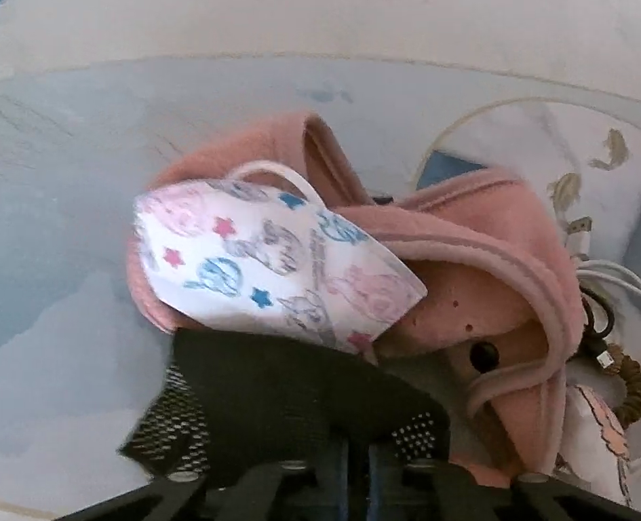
camera depth of the surface at (416, 122) (inches): 11.6
the surface at (451, 166) depth from viewpoint (inches): 10.9
the surface at (347, 20) observed depth (inches): 13.7
the surface at (103, 368)-the surface at (585, 222) closer to camera: surface at (103, 368)
larger camera distance the surface at (100, 420) or the surface at (535, 368): surface at (100, 420)
d(the surface at (100, 420), the surface at (451, 166)) (inches): 8.8
